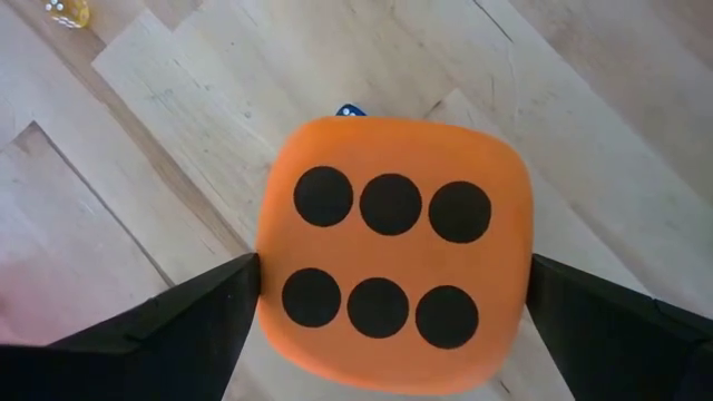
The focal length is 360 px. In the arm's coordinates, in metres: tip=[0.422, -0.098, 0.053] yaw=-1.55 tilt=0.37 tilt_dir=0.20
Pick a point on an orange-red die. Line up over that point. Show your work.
Orange-red die: pixel (397, 262)
Going straight down, the gripper lands at: (393, 267)
Error right in the image ≈ 0.001 m
Error up in the image ≈ 0.003 m
Image right, in the arm's axes = (cos(yaw), sin(yaw)) = (cos(-1.55), sin(-1.55)) = (0.021, -1.000)
Image up, in the arm's axes = (-sin(yaw), cos(yaw)) = (1.000, 0.021)
Move = error right * image right + error up * image up = 0.001 * (0.021, -1.000) + 0.003 * (1.000, 0.021) = (0.003, -0.001) m
New position = tip + move = (0.422, -0.098) + (0.003, -0.001) = (0.425, -0.099) m
Distance to move = sqrt(0.003^2 + (-0.001)^2) = 0.003 m
Already lined up (within 0.02 m)? 0.003 < 0.02, so yes
